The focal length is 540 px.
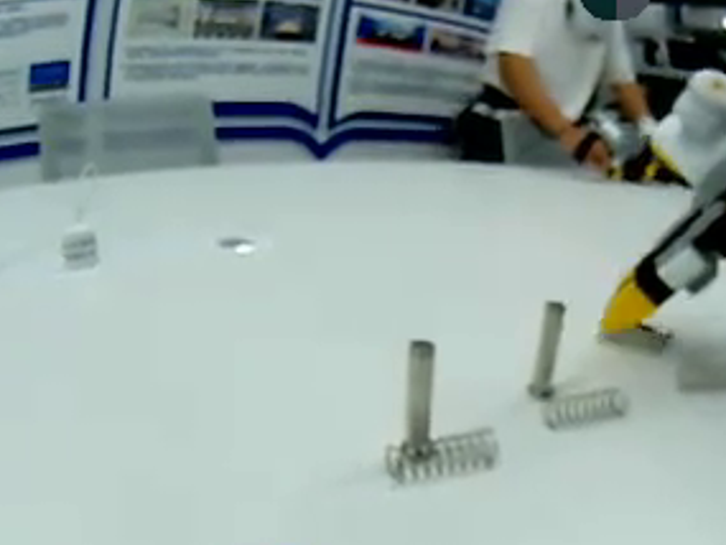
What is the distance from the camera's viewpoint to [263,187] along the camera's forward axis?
0.881 m

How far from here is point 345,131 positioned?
245.8 cm

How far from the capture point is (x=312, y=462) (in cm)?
24.5

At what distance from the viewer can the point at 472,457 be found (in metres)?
0.247

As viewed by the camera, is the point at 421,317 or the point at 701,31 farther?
the point at 701,31

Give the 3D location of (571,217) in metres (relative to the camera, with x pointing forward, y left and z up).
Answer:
(0.833, -0.337, 0.093)

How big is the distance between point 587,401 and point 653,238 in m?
0.565

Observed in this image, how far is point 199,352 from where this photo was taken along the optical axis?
34.3 cm

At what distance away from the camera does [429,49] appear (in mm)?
2496

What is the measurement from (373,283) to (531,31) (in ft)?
3.837

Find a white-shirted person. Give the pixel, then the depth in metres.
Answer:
(554, 47), 1.365 metres

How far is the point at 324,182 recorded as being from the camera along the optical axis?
37.40 inches

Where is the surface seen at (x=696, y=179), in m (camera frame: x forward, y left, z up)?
(0.294, -0.208, 0.064)

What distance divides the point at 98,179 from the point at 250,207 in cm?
44.4

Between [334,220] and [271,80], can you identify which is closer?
[334,220]

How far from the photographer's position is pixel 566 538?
192mm

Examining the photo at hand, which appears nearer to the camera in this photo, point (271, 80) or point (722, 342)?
point (722, 342)

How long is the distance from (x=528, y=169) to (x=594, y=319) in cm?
110.5
